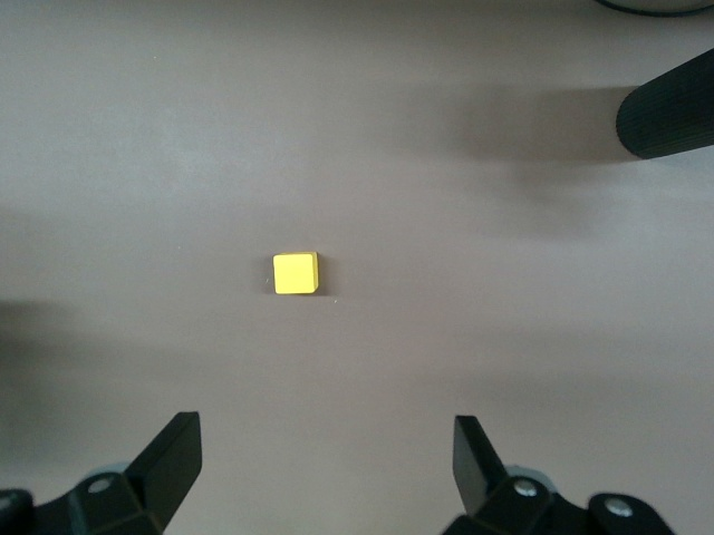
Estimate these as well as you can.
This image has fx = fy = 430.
Q1. Teleop here, how wide is the yellow block so I can set the jaws? Roughly is fine. Say it as you would aloud.
A1. two inches

Q2. Distance between the yellow block near [296, 268] and the dark cylinder near [665, 117] please
Roughly is fine. Say it as you would aloud.
A2. seventeen inches

